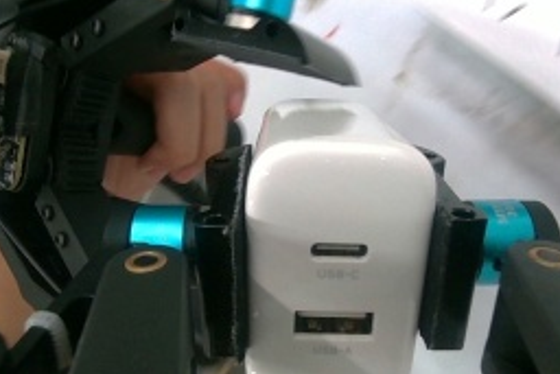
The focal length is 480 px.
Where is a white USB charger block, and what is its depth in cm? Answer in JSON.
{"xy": [329, 276], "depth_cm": 8.9}
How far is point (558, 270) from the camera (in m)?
0.073
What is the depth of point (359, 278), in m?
0.089
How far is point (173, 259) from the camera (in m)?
0.077
